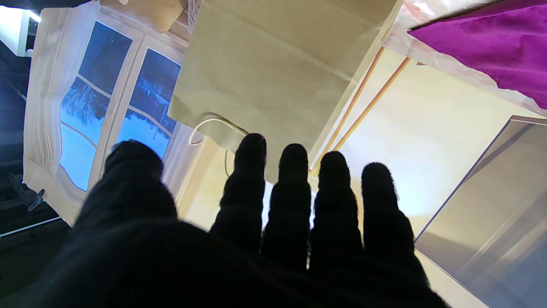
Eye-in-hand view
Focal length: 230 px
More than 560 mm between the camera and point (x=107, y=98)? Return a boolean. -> True
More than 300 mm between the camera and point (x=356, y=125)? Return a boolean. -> True
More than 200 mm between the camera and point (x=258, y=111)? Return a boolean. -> True
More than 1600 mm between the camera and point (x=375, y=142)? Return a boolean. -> False
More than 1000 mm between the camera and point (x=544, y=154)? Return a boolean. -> False
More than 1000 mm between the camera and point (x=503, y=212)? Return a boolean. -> False
